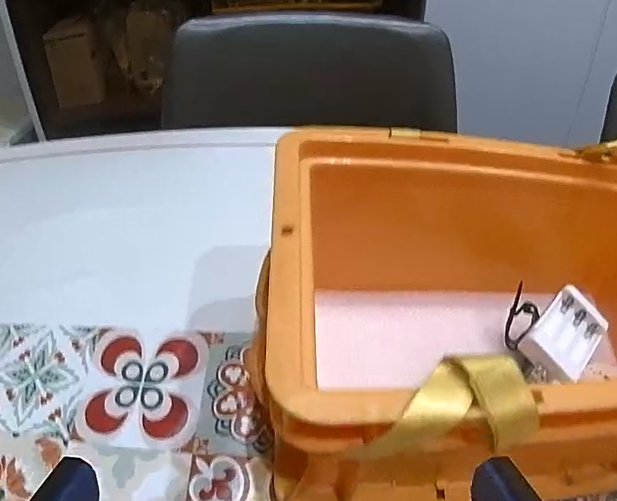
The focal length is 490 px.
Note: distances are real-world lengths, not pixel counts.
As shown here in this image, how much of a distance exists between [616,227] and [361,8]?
2.707 feet

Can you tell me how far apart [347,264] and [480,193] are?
11.0 cm

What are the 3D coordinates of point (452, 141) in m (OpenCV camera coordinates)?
(0.092, -0.072, 0.303)

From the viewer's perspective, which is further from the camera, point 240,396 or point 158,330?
point 158,330

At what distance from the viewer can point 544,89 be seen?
93.4 cm

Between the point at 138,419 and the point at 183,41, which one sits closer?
the point at 138,419

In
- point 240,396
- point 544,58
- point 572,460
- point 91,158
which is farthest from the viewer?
point 544,58

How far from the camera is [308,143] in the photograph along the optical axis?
297 millimetres

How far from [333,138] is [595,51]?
0.91 meters

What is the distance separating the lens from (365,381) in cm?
32.8

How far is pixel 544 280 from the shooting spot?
377mm

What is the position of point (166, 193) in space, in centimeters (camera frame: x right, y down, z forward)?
(-14.6, -6.2, 49.3)

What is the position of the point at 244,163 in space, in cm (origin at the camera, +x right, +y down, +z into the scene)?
(-7.0, -9.6, 53.0)

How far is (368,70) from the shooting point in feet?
1.99

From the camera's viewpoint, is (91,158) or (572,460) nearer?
(572,460)

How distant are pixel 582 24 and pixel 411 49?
0.53m

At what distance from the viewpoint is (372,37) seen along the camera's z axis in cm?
59.0

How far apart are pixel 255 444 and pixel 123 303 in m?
0.17

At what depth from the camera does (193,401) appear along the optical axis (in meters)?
0.32

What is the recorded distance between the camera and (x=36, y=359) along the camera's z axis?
343 millimetres

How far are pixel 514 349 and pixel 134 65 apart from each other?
106.7cm

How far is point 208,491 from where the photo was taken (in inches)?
10.89

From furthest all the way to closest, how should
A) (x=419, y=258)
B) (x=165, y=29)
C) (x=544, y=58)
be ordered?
(x=165, y=29) → (x=544, y=58) → (x=419, y=258)
